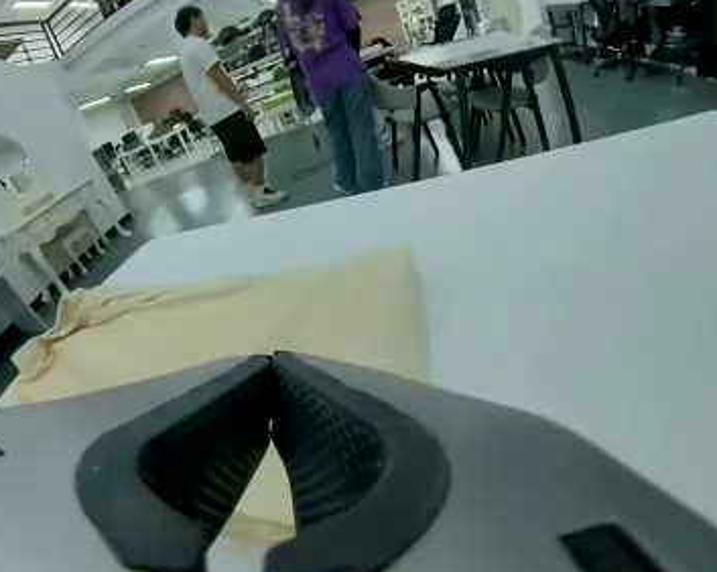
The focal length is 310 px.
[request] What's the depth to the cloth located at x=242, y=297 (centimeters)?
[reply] 35.1 cm.
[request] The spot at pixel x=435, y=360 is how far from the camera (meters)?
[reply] I'd estimate 0.250 m.
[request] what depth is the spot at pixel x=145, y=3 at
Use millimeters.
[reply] Estimated at 2423 mm.
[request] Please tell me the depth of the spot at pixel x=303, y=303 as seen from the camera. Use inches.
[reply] 12.8 in from the camera.
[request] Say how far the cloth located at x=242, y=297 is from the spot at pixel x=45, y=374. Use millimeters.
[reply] Somewhere around 299 mm.
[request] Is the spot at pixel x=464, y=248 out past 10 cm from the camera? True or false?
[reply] True.
